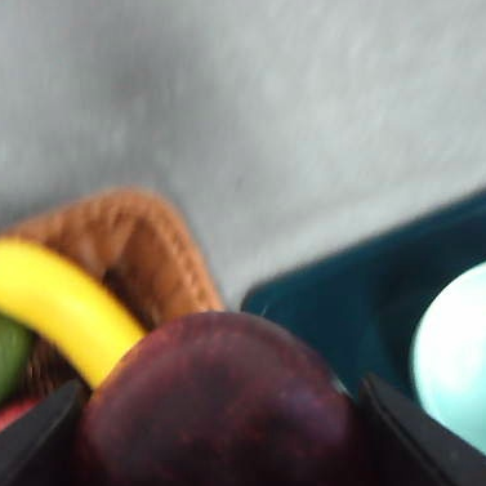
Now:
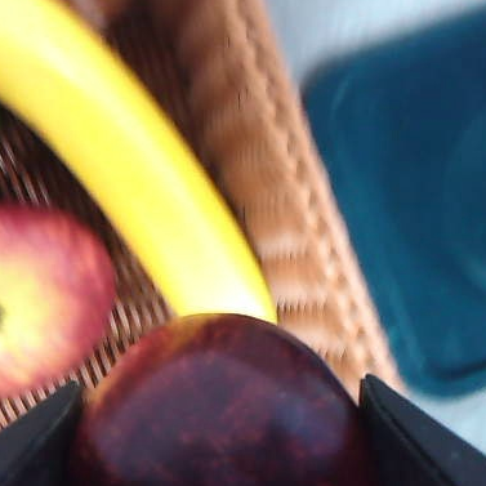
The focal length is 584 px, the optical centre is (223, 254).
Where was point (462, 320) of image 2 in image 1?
hidden
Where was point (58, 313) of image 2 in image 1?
hidden
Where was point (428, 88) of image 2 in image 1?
[325, 301]
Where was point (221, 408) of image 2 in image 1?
moved
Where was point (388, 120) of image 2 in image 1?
[301, 324]
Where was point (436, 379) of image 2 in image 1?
out of view
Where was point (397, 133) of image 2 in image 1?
[308, 333]
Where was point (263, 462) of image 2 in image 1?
moved
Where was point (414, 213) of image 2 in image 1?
hidden
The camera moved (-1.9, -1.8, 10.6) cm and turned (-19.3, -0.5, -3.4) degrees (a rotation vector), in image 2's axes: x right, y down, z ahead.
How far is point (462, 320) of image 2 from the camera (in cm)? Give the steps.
Match in image 1: hidden, so can't triangulate
Depth ≈ 26.8 cm
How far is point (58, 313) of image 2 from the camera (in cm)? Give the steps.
Match in image 1: hidden, so can't triangulate
Depth ≈ 20.4 cm
